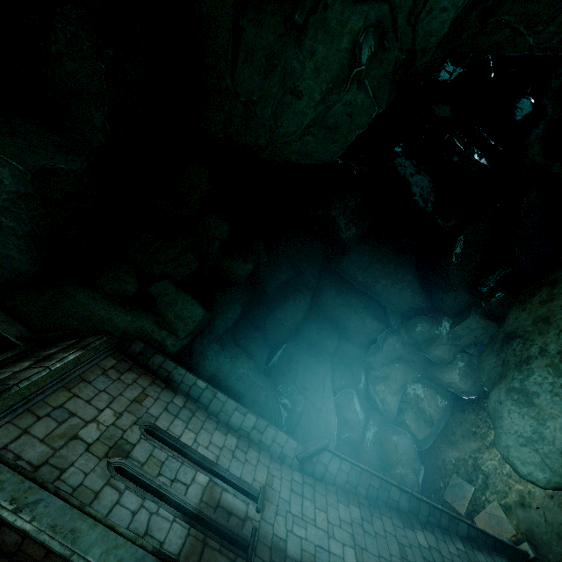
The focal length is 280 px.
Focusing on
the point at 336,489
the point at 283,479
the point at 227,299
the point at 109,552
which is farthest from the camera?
the point at 227,299

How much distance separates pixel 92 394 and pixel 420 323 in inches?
565

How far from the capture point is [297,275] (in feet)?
45.1

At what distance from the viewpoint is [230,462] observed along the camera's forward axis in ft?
21.5

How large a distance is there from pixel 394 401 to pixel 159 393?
1184cm

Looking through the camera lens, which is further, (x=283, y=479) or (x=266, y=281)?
(x=266, y=281)

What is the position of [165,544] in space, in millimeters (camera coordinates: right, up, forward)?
(-1891, -4321, 4602)

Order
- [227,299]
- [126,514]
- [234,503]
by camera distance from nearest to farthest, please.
1. [126,514]
2. [234,503]
3. [227,299]

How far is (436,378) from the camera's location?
14.6 m

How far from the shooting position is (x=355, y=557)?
20.1 ft

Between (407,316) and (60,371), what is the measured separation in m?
15.8

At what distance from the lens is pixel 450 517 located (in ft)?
26.8

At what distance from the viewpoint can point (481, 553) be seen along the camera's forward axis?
25.7 ft

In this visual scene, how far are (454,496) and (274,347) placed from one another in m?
9.79

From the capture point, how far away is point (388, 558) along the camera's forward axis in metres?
6.45

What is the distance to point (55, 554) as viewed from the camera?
3838 mm

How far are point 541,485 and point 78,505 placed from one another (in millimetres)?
7575

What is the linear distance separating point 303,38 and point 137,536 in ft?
28.2

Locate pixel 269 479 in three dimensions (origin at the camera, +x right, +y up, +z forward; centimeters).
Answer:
(-28, -477, 674)

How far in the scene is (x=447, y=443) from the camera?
1345cm

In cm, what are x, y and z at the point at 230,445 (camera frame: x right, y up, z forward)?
(-125, -407, 695)

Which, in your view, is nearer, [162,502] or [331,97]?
[162,502]

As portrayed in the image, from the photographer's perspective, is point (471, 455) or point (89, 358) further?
point (471, 455)
